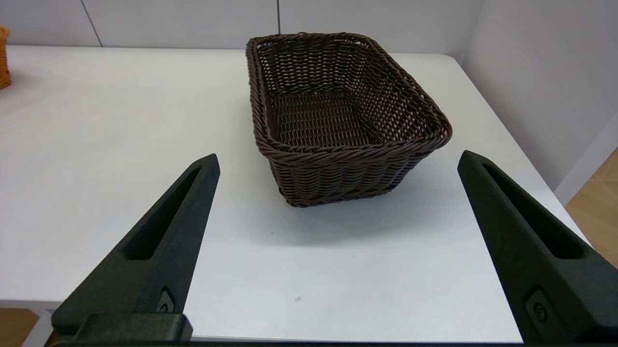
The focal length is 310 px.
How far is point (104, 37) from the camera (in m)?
0.73
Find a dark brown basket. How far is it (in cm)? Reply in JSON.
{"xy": [350, 123], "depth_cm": 49.9}
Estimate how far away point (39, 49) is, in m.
0.74
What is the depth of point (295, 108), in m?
0.53
